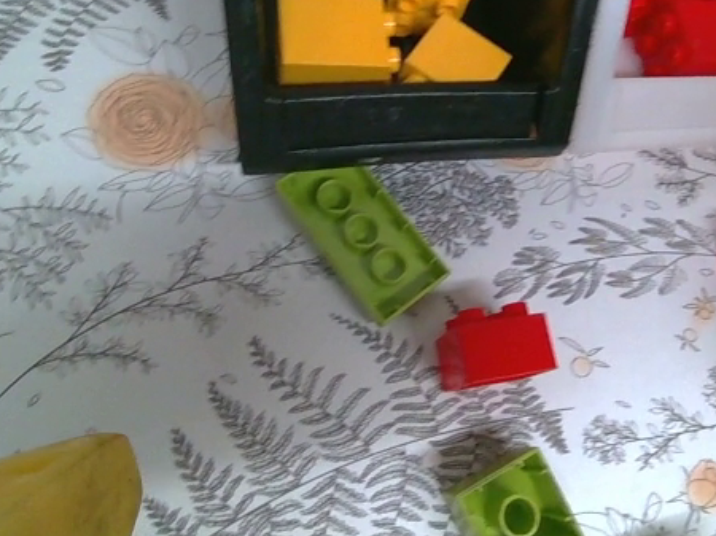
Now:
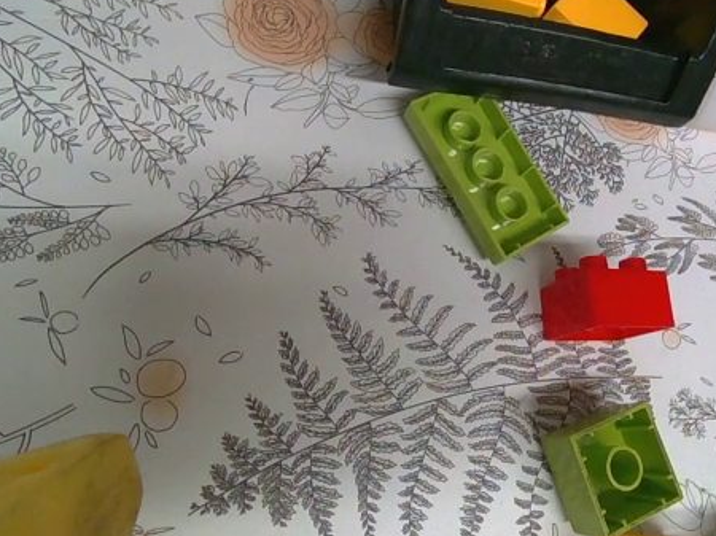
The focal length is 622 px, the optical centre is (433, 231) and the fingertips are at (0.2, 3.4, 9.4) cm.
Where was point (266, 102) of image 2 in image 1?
[139, 206]
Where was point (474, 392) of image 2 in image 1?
[373, 456]
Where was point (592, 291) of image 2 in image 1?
[470, 345]
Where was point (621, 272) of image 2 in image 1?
[501, 319]
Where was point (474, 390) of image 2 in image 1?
[373, 454]
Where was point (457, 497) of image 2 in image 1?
out of view
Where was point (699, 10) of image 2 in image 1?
[558, 35]
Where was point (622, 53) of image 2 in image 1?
[475, 99]
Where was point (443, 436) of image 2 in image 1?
[344, 505]
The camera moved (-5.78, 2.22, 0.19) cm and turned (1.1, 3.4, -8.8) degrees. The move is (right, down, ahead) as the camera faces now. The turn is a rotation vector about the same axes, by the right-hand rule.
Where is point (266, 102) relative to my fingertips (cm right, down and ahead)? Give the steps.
Same point in image 1: (139, 206)
Lens distortion: small
Corrected for the turn = (139, 206) rotated by (-1.1, -3.4, 8.8) degrees = (100, 168)
Shift in x = 100 - 266 = -166 px
Pixels from centre = 100 - 433 = -333 px
Depth = (focal length · move right - pixels from centre · move ahead) / shift = (622 · (-5.78) - (-333) · 0.19) / (-166) = (-3595.16 - (-63.27)) / (-166) = -3531.89 / (-166) = 21.3 cm
Right of the camera = (x - centre x) · depth / focal length = (266 - 433) · 21.3 / 622 = -5.7 cm
Down from the camera = (y - centre y) · depth / focal length = (102 - 231) · 21.3 / 622 = -4.4 cm
Offset = (right, down, depth) - fingertips = (-5.7, -4.4, 21.3) - (0.2, 3.4, 9.4) = (-5.9, -7.8, 11.9) cm
Between the fingers? no
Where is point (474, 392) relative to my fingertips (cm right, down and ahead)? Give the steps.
Same point in image 1: (373, 456)
Lens distortion: small
Corrected for the turn = (373, 456) rotated by (-1.1, -3.4, 8.8) degrees = (300, 457)
Shift in x = 300 - 474 = -174 px
Pixels from centre = 300 - 433 = -133 px
Depth = (focal length · move right - pixels from centre · move ahead) / shift = (622 · (-5.78) - (-133) · 0.19) / (-174) = (-3595.16 - (-25.27)) / (-174) = -3569.89 / (-174) = 20.5 cm
Right of the camera = (x - centre x) · depth / focal length = (474 - 433) · 20.5 / 622 = 1.4 cm
Down from the camera = (y - centre y) · depth / focal length = (392 - 231) · 20.5 / 622 = 5.3 cm
Offset = (right, down, depth) - fingertips = (1.4, 5.3, 20.5) - (0.2, 3.4, 9.4) = (1.2, 1.9, 11.1) cm
Between the fingers? no
